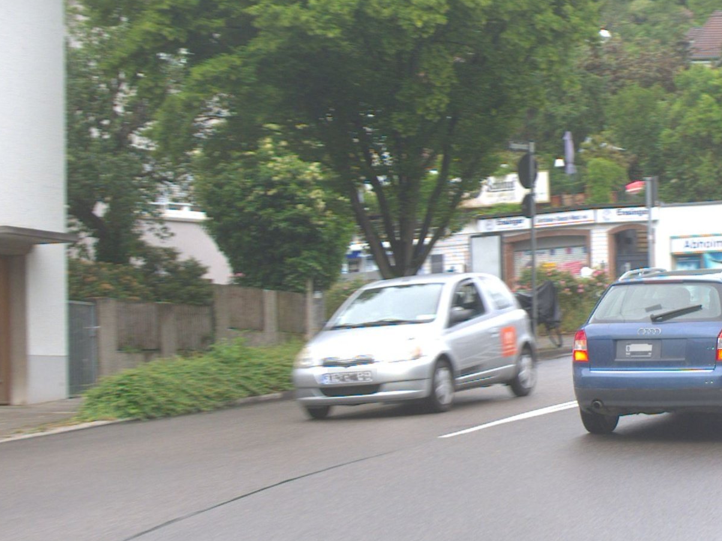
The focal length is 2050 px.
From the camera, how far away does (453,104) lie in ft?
98.1

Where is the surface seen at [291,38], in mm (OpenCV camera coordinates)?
(-981, -3268, 29232)

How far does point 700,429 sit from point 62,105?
1555cm

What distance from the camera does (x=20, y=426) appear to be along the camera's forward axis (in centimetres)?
2402

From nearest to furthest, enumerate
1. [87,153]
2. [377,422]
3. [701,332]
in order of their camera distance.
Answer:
[701,332], [377,422], [87,153]

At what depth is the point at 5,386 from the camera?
28.8 meters

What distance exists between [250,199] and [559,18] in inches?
521

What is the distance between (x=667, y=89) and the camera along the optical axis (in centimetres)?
6715

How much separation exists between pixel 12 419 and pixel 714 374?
11.6 m

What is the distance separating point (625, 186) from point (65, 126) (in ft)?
111

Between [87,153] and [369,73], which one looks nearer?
[369,73]

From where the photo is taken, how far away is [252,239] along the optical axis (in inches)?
1690

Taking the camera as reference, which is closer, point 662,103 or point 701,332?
point 701,332

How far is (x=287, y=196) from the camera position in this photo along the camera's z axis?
137ft

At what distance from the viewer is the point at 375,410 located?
23.3 meters

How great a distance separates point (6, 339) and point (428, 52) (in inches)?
311

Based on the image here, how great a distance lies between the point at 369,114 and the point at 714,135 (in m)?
35.4

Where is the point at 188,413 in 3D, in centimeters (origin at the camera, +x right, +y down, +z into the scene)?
(-214, 176, 2553)

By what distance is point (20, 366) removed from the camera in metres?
29.1

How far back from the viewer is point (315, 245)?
138ft

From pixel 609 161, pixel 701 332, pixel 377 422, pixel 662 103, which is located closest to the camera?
pixel 701 332

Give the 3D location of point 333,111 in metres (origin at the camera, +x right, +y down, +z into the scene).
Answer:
(-0.43, -2.48, 32.30)

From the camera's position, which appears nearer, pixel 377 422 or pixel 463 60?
pixel 377 422
